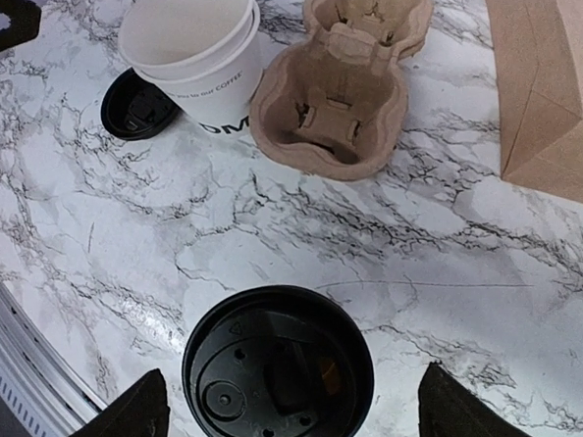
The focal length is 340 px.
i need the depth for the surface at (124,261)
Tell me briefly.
From the viewpoint of this photo, the surface at (124,261) is 27.4 cm away.
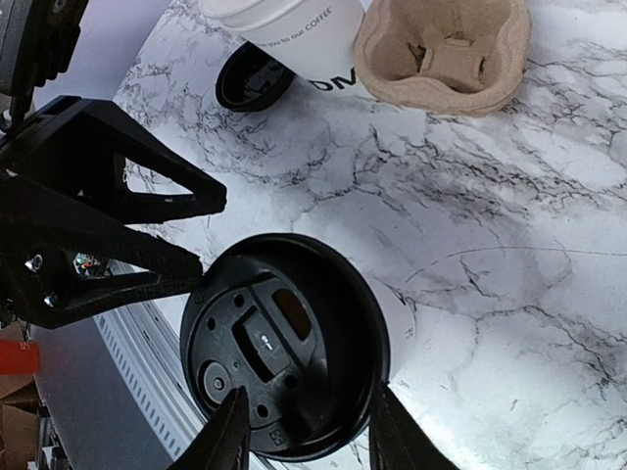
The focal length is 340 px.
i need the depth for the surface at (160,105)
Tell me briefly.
From the viewpoint of this photo, the surface at (160,105) is 41.1 cm away.
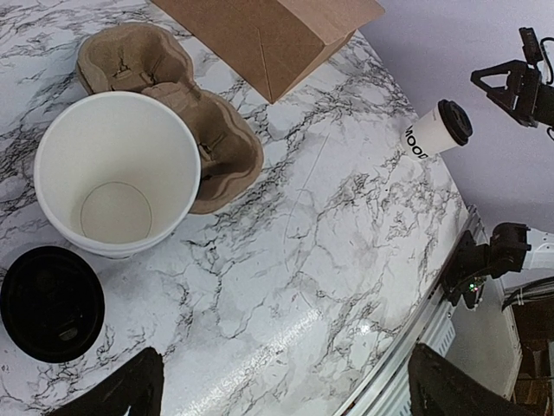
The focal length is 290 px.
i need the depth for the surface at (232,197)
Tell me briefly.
From the viewpoint of this photo, the surface at (232,197) is 23.9 cm away.
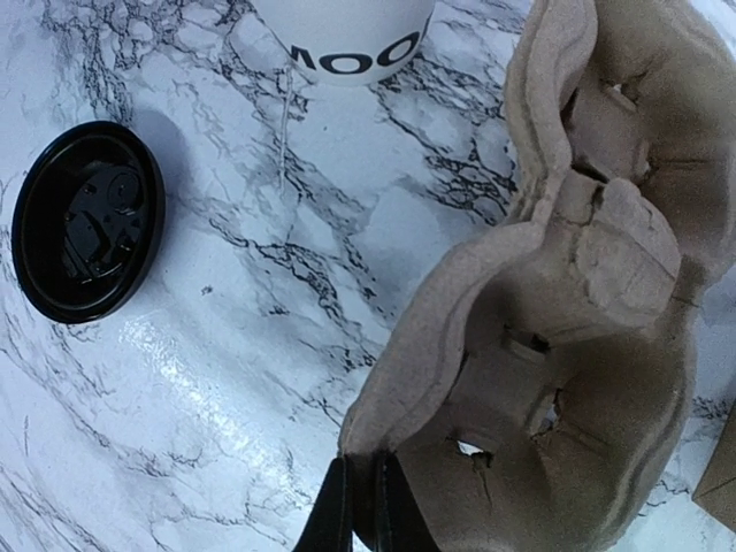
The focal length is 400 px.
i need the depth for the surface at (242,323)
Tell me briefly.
From the viewpoint of this photo, the surface at (242,323) is 15.5 cm away.
